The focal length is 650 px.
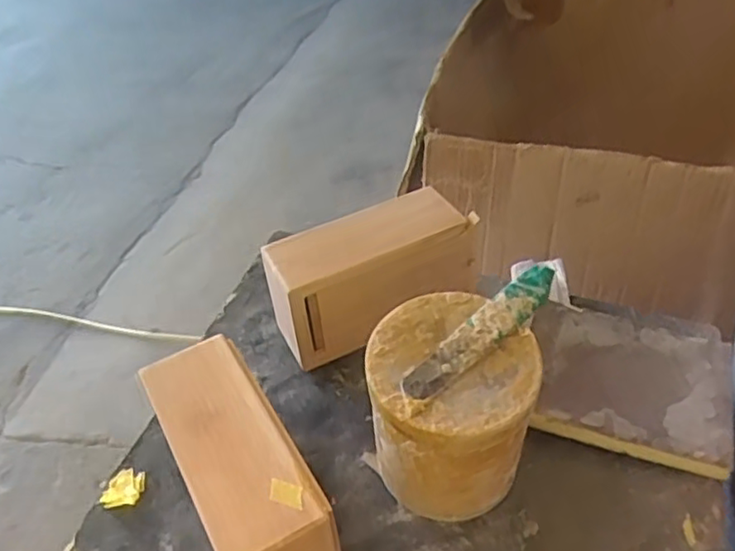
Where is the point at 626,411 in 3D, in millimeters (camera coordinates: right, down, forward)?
(149, 79, 373)

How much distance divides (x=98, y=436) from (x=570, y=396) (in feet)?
2.132

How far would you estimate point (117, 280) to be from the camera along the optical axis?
3.284 ft

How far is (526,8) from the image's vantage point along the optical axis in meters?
0.913

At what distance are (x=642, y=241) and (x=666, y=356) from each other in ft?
0.757

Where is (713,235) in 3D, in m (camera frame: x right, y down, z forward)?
(0.311, -0.036, 0.582)

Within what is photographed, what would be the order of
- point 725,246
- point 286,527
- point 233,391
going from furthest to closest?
1. point 725,246
2. point 233,391
3. point 286,527

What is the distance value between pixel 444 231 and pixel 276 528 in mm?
207

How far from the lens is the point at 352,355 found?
1.422 ft

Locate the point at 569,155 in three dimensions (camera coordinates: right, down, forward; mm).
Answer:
(186, -111, 595)

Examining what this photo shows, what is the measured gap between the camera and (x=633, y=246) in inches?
23.96

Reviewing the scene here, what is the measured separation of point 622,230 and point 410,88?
0.838 meters

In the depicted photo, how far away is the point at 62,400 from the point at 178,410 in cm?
64.6

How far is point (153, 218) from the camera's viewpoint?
1.063 meters

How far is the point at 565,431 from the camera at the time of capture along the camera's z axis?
0.369 metres

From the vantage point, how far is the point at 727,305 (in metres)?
0.603

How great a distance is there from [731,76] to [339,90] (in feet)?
2.219

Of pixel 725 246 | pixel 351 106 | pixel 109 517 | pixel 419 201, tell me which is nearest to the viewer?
pixel 109 517

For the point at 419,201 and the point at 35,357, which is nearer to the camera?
the point at 419,201

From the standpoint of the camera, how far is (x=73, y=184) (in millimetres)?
1114

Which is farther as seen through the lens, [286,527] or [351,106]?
[351,106]

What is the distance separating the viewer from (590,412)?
37.3cm
